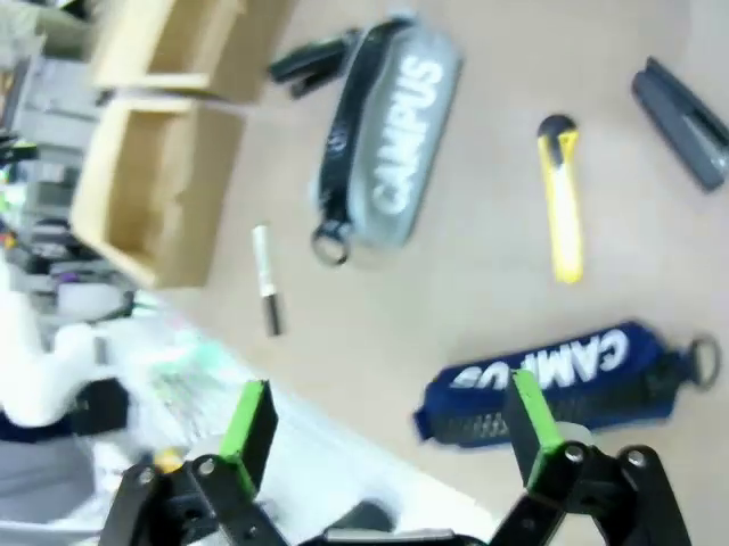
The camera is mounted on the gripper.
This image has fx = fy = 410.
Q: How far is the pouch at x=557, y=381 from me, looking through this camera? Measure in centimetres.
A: Somewhere near 28.8 cm.
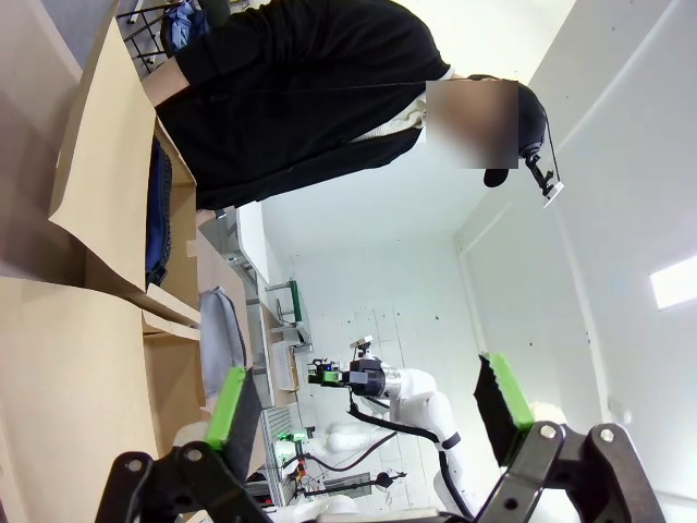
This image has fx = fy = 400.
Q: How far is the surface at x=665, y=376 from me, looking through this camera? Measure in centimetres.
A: Somewhere near 160.8 cm.
